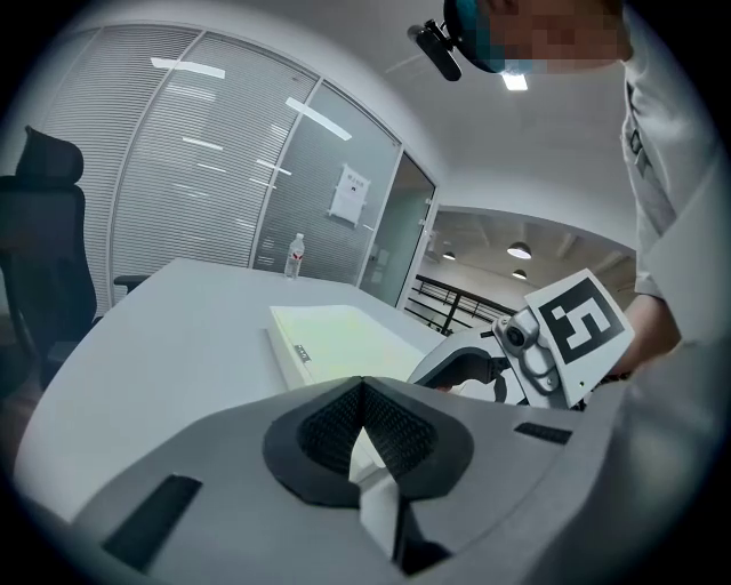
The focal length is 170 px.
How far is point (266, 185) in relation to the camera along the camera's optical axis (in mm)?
1018

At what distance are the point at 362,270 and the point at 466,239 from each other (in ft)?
11.032

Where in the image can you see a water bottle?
[295, 253]

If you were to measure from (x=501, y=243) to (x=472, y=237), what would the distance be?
0.722 m

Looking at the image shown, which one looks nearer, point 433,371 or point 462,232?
point 433,371

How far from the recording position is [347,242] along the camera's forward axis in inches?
64.37

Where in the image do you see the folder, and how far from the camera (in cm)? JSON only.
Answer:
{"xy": [342, 337], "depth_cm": 31.0}

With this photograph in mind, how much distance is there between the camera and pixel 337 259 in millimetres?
1635

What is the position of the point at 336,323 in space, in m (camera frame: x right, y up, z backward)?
(-0.054, -0.061, -0.358)

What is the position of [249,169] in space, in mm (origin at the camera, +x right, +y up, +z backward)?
(-773, 865, -904)

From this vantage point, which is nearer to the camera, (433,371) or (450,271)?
(433,371)

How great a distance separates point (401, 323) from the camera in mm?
691

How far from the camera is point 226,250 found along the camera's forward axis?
1.013 m

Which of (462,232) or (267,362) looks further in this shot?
(462,232)

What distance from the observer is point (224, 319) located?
31.1cm

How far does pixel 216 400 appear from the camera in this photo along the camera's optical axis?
149mm

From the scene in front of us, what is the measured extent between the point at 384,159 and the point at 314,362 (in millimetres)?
2003

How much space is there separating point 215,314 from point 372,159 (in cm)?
183.0

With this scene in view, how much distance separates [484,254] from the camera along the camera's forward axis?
3767 mm
